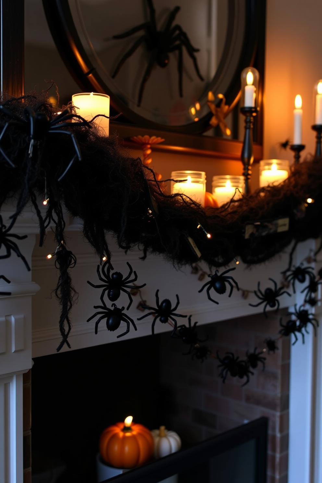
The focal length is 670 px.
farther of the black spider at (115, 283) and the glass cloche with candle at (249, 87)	The glass cloche with candle.
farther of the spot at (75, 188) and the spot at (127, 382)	The spot at (127, 382).
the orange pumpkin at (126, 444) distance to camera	1.6 m.
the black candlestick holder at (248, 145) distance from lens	1.6 m.
